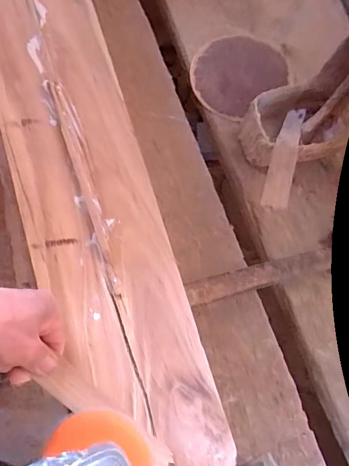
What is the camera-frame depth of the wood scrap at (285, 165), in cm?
53.7
